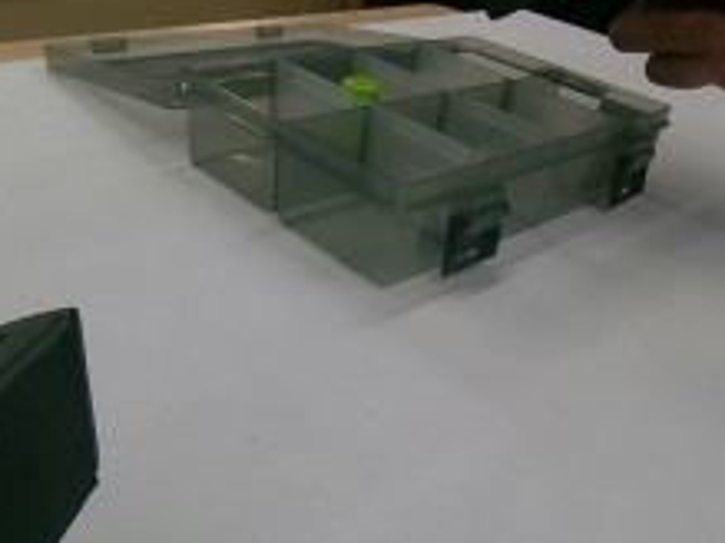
Can you tell how far the surface at <710, 114> is from the camera? No need to be exact. Reply in plain English. Maybe 50 centimeters.
What's nearer the camera in this picture, the surface at <667, 302> or the surface at <491, 127>? Reply in plain English. The surface at <667, 302> is the nearer one.
How far is the surface at <650, 528> from me, looking through this camera? No need to be exact. Reply in plain English. About 18 centimeters.
Please report the distance between the lens and the surface at <253, 137>. No need to be exact. Reply in plain English. Roughly 28 centimeters from the viewpoint.
Give the depth of the surface at <600, 511> relative to the camera. No need to be exact. Reply in plain English. 18 centimeters or so.
For this image, determine the depth of the surface at <180, 359>. No need to be exact. Reply in plain English. I'd say 21 centimeters.
